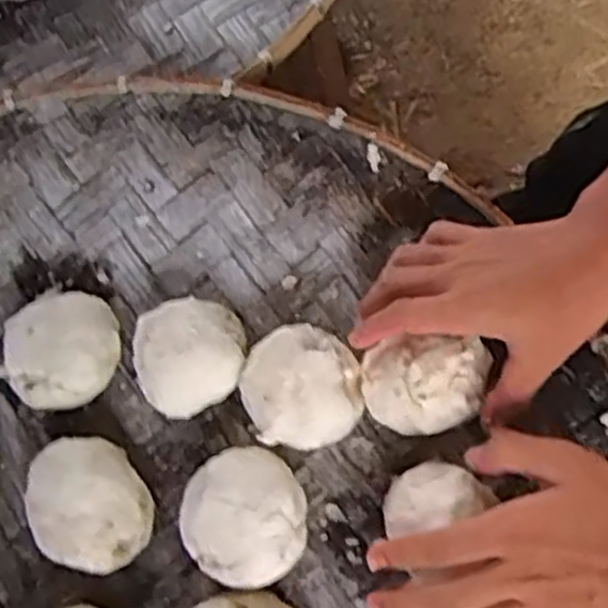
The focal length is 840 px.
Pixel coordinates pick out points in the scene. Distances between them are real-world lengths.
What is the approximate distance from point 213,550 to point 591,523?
221 millimetres

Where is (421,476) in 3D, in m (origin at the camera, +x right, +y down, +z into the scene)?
(0.074, 0.104, 0.543)

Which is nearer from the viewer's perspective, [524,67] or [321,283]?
[321,283]

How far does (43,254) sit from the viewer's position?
0.597 meters

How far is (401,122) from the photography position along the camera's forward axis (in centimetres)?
127.8

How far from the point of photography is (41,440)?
1.960 feet

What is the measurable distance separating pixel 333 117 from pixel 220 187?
0.094 meters

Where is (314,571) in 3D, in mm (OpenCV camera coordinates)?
(7, 169, 569)

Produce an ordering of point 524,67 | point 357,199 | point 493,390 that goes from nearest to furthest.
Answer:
point 493,390 → point 357,199 → point 524,67

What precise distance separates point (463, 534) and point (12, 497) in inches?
11.90

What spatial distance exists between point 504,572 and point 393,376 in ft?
0.413

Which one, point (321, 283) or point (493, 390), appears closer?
point (493, 390)

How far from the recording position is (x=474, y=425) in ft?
1.817

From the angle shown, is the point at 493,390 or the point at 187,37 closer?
the point at 493,390

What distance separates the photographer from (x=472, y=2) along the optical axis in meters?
1.299

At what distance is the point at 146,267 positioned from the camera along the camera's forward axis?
0.592 m

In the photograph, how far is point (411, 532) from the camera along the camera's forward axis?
0.522m

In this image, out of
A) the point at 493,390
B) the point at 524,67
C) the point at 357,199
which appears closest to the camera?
the point at 493,390

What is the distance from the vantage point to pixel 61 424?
591 mm

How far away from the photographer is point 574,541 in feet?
1.548

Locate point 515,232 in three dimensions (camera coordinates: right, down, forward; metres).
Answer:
(0.132, -0.046, 0.520)

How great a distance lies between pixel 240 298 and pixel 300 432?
0.346 feet

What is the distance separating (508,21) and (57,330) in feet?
3.255
